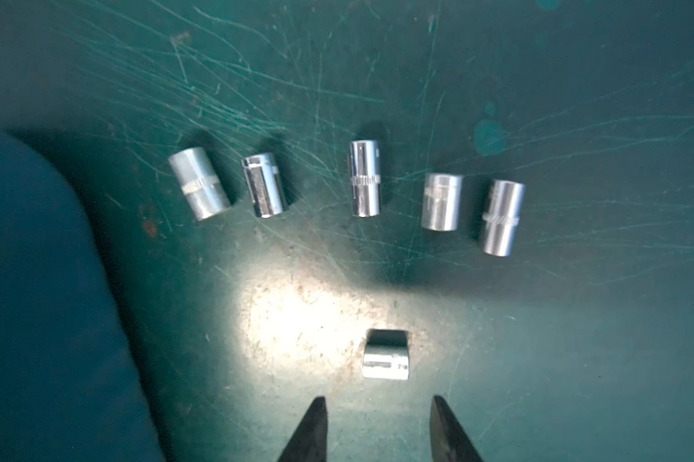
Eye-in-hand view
> I'd like to know the width of the single socket. Give it in m. Tell me briefly.
Somewhere near 0.019 m.
> Quick check: how far is the single socket at (x=385, y=355) from the box at (x=27, y=294)? Give it in m. Tell me briefly.
Close to 0.118 m.
> How far away does the single socket sit from the point where this was shot? Give it in m. Answer in a sentence.
The camera is 0.128 m from the single socket.
> How far away from the viewer does the box sit? Give it in m. Answer in a sentence.
The depth is 0.092 m.
